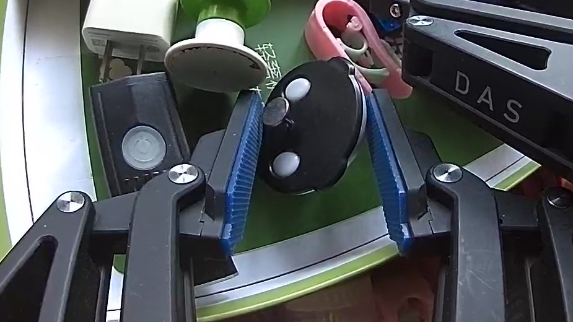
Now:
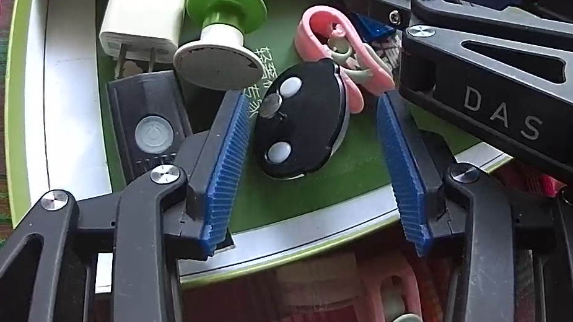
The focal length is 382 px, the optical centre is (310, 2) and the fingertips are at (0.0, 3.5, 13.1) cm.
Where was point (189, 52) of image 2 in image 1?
[182, 52]
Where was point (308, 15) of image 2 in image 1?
[321, 6]
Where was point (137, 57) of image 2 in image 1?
[124, 55]
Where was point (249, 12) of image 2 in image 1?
[251, 3]
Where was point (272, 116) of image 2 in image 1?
[278, 123]
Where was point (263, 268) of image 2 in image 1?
[270, 304]
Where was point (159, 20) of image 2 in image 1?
[149, 13]
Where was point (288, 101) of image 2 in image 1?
[295, 106]
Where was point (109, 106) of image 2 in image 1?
[93, 113]
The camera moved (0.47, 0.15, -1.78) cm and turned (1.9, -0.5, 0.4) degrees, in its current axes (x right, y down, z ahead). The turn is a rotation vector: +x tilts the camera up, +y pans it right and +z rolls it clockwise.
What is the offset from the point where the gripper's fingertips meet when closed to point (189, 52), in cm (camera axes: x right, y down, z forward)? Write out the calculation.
In image 1: (182, 52)
Lens distortion: small
Without the rotation = (182, 52) rotated by (-1.9, 0.5, -0.4) degrees = (185, 66)
Shift in y = 66 - 52 = 14 px
Pixels from centre = 66 - 2 = 64 px
Depth = (focal length * move down - pixels from centre * move ahead) / shift = (382 * 0.15 - 64 * (-1.78)) / 14 = (57.3 - (-113.92)) / 14 = 171.22 / 14 = 12.2 cm
Right of the camera: about -4.0 cm
Down from the camera: about 1.7 cm
From the fingertips = (right, down, depth) - fingertips = (-4.0, 1.7, 12.2) - (0.0, 3.5, 13.1) = (-4.0, -1.8, -0.9) cm
Between the fingers? no
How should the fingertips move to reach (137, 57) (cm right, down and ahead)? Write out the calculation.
In image 1: (124, 55)
Lens distortion: noticeable, but triangulation still works here
Without the rotation = (124, 55) rotated by (-1.9, 0.5, -0.4) degrees = (128, 69)
Shift in y = 69 - 57 = 12 px
Pixels from centre = 69 - 2 = 67 px
Depth = (focal length * move down - pixels from centre * move ahead) / shift = (382 * 0.15 - 67 * (-1.78)) / 12 = (57.3 - (-119.26)) / 12 = 176.56 / 12 = 14.7 cm
Right of the camera: about -7.2 cm
Down from the camera: about 2.3 cm
From the fingertips = (right, down, depth) - fingertips = (-7.2, 2.3, 14.7) - (0.0, 3.5, 13.1) = (-7.2, -1.2, 1.6) cm
Between the fingers? no
